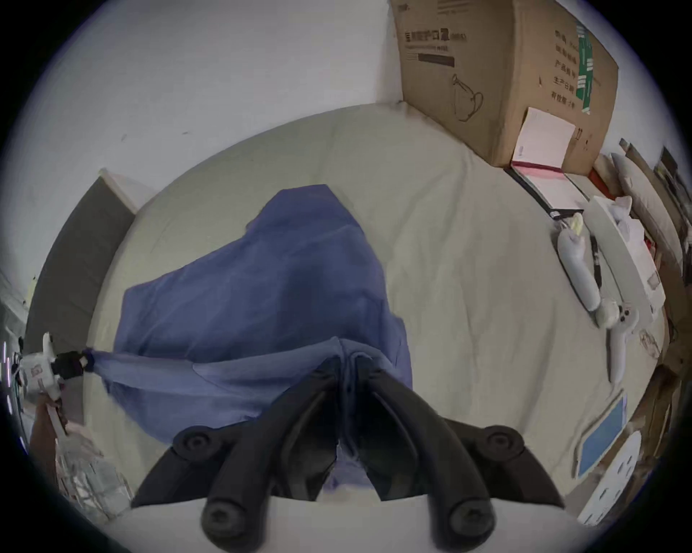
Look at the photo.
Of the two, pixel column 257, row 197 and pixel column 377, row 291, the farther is pixel column 257, row 197.
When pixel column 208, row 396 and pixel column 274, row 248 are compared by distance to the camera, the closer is pixel column 208, row 396.
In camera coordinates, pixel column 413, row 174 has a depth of 329 mm.
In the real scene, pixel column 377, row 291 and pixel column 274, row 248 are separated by 158 mm, point to point.
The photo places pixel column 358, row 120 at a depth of 522 mm.
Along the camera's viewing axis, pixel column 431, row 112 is 472 mm out.
